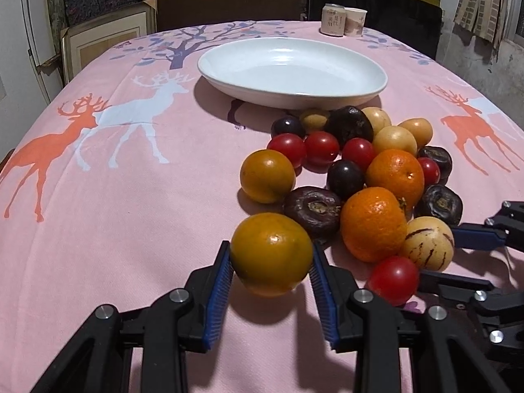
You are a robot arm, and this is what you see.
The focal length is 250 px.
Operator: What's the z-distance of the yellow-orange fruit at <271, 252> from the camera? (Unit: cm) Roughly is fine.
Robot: 10 cm
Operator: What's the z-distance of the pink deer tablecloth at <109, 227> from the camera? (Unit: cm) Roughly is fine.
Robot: 16 cm
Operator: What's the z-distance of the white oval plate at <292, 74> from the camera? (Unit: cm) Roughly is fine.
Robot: 34 cm
